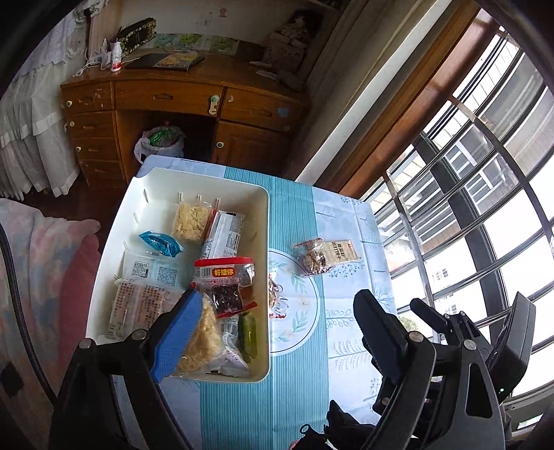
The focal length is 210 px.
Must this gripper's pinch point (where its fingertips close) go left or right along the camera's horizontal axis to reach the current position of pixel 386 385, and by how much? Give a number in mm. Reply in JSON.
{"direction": "right", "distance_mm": 85}

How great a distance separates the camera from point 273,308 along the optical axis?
363 mm

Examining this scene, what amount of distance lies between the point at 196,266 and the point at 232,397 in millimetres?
219

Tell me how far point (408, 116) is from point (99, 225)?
1.456 m

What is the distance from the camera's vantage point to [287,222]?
1.544ft

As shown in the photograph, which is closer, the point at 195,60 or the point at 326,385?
the point at 326,385

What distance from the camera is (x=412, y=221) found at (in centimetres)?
55.2

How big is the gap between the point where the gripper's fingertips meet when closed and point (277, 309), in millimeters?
254

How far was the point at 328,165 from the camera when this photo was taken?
0.791m

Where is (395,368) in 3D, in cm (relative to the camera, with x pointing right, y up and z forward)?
(4.6, -5.1, 6.0)

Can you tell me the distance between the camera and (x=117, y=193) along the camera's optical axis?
1.007 metres

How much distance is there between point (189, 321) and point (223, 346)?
0.500 feet

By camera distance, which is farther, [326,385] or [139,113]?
[139,113]

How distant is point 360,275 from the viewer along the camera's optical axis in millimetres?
471

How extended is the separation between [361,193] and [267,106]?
510 millimetres

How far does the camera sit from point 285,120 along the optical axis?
31.32 inches

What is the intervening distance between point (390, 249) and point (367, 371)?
16.73 inches

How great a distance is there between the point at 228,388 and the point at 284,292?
20.1 cm

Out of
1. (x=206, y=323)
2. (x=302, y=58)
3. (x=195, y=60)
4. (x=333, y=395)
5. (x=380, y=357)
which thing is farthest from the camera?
(x=302, y=58)

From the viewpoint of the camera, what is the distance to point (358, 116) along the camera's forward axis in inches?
22.41

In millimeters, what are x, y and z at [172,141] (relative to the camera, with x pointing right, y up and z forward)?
(-602, 548, 1054)

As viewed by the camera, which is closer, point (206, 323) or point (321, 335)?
point (206, 323)

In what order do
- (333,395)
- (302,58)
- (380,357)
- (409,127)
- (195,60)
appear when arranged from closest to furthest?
(380,357), (333,395), (409,127), (195,60), (302,58)

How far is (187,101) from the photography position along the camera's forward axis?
67.0cm

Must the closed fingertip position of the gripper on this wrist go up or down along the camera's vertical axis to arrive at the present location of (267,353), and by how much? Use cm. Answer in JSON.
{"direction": "down", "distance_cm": 11.6}

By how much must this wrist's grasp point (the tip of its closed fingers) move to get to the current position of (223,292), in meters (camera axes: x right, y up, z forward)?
(-0.071, -0.046, 0.153)

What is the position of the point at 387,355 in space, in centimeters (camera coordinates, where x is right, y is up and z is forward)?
(4.6, -4.9, 6.8)
